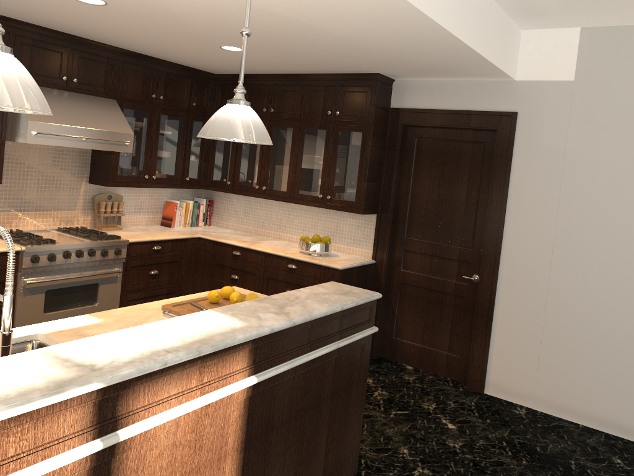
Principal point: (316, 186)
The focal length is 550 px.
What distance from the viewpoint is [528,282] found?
4.36 m

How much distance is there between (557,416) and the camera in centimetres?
422

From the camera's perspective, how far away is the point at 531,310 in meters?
4.35

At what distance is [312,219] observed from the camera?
5521 millimetres

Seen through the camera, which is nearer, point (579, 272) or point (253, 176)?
point (579, 272)

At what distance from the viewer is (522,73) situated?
174 inches

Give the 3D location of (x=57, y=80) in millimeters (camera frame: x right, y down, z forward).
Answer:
(-2116, -858, 4453)

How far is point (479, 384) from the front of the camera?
179 inches

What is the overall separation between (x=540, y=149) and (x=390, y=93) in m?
1.42

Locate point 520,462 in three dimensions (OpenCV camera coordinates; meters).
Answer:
(1.29, 1.75, 3.48)

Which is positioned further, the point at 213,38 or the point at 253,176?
the point at 253,176

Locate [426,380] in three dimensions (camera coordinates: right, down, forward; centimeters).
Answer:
(94, 166, 469)

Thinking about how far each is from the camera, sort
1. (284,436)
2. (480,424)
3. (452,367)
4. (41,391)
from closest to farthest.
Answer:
(41,391) < (284,436) < (480,424) < (452,367)

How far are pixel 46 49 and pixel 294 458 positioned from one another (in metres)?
3.63

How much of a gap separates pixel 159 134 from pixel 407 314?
2946 mm

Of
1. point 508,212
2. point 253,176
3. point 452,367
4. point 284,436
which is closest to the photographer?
point 284,436

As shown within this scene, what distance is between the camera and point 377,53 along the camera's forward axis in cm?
399

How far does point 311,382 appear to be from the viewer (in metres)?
2.50

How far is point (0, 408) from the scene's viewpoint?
51.5 inches

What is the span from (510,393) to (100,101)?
422 centimetres

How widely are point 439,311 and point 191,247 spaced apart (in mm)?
2479

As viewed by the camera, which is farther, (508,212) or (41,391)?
(508,212)

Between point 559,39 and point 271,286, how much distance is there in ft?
10.5
